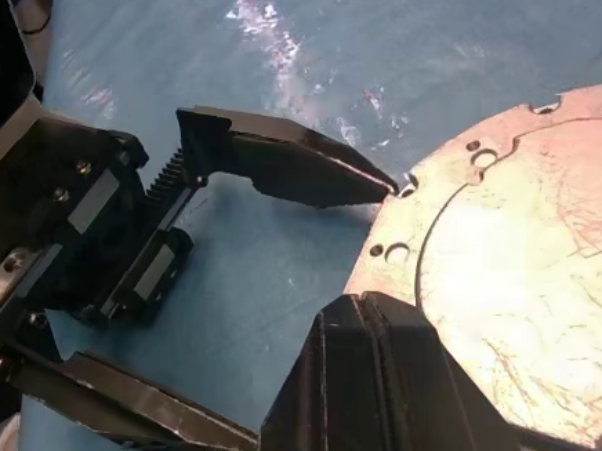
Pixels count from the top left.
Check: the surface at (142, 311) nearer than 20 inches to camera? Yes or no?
yes
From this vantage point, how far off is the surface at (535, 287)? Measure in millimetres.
around 97 millimetres
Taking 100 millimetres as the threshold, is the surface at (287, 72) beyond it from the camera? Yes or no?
yes
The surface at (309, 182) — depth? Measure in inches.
around 6.7 inches
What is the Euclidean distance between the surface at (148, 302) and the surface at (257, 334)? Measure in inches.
around 1.7 inches
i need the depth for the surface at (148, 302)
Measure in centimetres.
around 19.0 centimetres
